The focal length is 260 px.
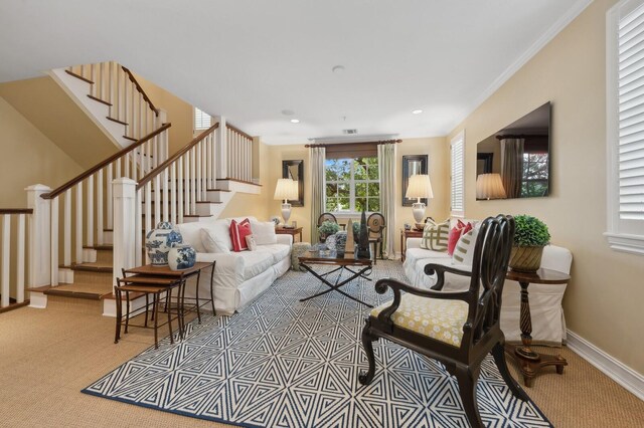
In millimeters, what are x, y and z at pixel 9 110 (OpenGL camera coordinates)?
(-4200, 1400, -3434)

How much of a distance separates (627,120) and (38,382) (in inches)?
156

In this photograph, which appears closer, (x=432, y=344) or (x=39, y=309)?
(x=432, y=344)

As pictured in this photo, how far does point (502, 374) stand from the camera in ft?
4.87

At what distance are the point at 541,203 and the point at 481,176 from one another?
41.7 inches

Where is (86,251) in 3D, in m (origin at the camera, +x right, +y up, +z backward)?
(-2.92, -0.47, -3.16)

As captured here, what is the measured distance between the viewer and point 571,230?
6.57ft

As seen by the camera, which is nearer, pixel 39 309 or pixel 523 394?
pixel 523 394

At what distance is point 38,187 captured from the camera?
112 inches

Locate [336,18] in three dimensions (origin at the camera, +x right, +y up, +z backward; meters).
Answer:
(0.11, 1.54, -2.01)

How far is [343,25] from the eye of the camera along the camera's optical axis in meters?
2.08

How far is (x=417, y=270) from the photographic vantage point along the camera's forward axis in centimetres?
291

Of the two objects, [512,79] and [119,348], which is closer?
[119,348]

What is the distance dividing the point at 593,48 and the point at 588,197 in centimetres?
104

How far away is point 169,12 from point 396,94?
8.43 feet

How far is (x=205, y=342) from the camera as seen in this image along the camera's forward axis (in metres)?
2.06

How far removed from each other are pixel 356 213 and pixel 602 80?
13.5 feet

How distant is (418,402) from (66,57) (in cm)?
429

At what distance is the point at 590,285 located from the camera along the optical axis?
183 cm

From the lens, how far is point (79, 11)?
77.5 inches

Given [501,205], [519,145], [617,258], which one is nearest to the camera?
[617,258]

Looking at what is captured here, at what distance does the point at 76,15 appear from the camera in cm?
201

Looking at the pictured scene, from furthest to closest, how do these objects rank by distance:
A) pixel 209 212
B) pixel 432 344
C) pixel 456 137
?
pixel 456 137
pixel 209 212
pixel 432 344
